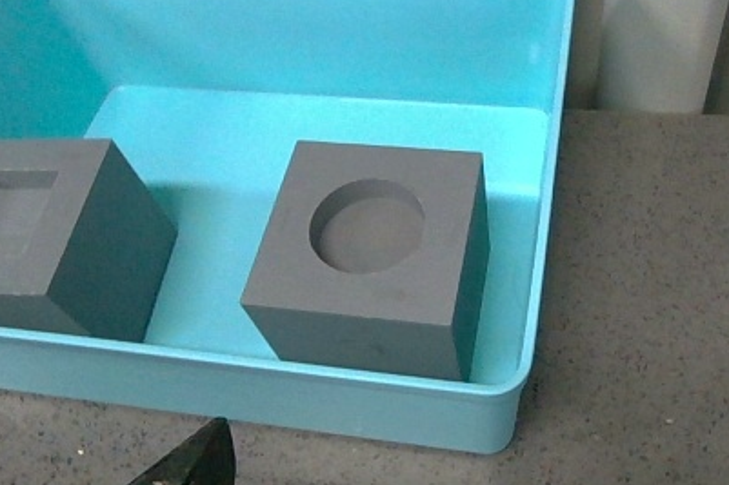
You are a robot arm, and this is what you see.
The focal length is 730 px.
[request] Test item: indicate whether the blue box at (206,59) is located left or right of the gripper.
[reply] Looks like left.
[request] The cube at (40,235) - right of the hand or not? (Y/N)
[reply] N.
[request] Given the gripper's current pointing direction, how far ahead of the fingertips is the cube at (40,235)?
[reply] Approximately 21.4cm.
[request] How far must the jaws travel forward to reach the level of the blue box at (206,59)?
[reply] Something like 38.6cm.
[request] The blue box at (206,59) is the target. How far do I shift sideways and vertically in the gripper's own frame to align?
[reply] It's 16.9cm to the left and 3.9cm down in the gripper's frame.
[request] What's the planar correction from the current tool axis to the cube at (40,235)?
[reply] The alignment correction needed for the cube at (40,235) in the gripper's own frame is 19.8cm to the left and 7.7cm down.
